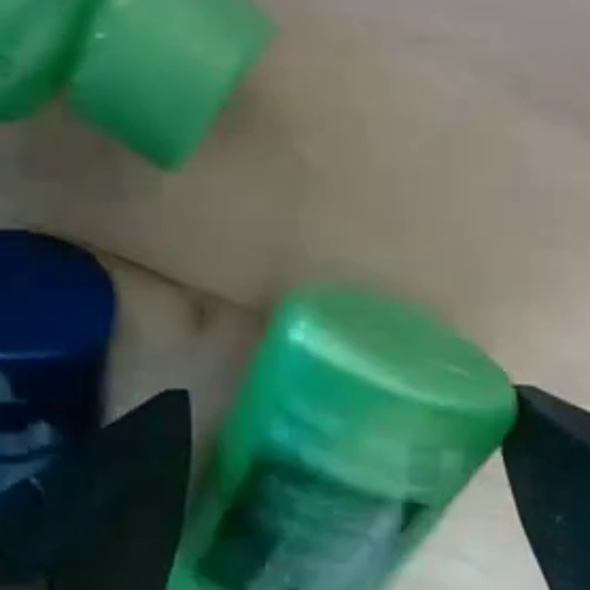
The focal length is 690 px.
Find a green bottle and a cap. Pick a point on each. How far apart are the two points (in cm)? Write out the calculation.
Green bottle: pixel (372, 417), depth ≈ 8.8 cm
Cap: pixel (179, 35), depth ≈ 7.4 cm
Gap in the image plane ≈ 4.8 cm
Depth gap = 8.8 - 7.4 = 1.4 cm
Straight-line distance = sqrt(gap in the image plane^2 + depth gap^2) = sqrt(4.8^2 + 1.4^2) = 5.0 cm
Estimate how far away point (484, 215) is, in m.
0.106
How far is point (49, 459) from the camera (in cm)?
9.8
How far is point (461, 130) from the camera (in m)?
0.100
